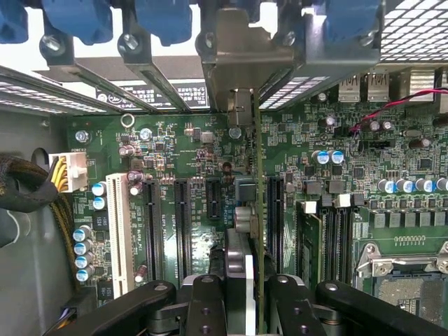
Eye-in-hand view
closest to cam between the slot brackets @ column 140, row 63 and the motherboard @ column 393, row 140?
slot brackets
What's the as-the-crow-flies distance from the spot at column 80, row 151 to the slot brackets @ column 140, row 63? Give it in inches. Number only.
5.1
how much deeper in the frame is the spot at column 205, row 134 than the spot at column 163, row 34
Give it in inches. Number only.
4.5
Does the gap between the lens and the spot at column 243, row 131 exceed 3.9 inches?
Yes
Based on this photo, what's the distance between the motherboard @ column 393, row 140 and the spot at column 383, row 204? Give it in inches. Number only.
1.7
